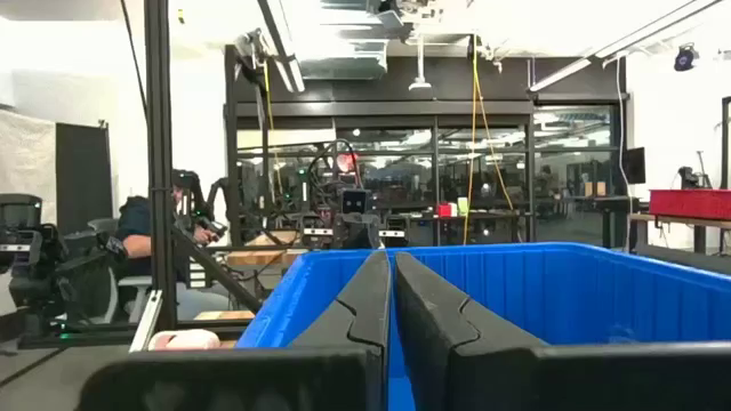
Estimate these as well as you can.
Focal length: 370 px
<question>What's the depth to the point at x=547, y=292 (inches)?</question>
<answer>22.8</answer>
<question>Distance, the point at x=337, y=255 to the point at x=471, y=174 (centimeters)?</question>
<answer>467.7</answer>
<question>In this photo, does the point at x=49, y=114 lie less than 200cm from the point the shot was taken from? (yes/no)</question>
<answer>No</answer>
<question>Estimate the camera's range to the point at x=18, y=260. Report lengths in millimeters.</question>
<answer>690</answer>
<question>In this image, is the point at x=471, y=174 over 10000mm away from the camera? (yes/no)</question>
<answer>No</answer>
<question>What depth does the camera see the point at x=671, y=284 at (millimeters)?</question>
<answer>399</answer>
